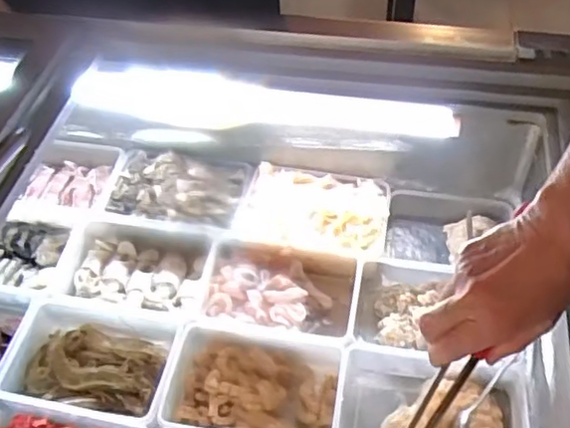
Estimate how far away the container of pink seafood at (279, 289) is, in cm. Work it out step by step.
Opposite edges: (210, 277), (351, 299)
Actual span ≈ 18.0 cm
Span in the image = √((351 - 210)² + (299 - 277)²) = 143 px
Focal length ≈ 620 px
Distance = focal length × actual span / span in the image = 620 × 18.0 / 143 = 78.0 cm
